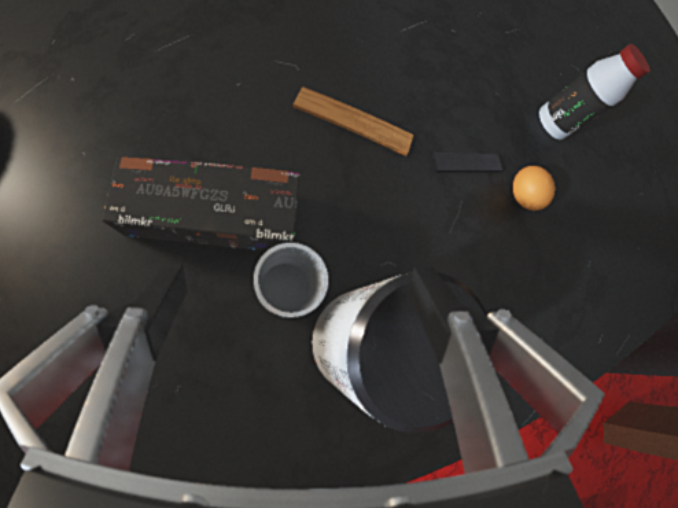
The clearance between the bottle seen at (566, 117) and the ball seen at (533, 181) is 3.1 inches.
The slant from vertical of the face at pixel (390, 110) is 90°.
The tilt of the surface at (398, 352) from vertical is 90°.
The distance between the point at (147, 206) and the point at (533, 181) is 11.6 inches.
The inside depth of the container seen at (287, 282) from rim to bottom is 2.0 inches.
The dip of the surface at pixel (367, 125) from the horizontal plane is 1°.
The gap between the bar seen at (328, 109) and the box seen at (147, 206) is 2.8 inches.
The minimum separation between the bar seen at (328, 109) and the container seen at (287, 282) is 4.7 inches.
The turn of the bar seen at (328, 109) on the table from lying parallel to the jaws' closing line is 22°.
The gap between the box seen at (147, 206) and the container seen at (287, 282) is 0.2 inches.
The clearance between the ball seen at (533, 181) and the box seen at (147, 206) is 7.5 inches.
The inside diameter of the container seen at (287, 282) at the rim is 1.4 inches.
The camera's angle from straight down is 16°.
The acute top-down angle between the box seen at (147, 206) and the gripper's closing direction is 4°.
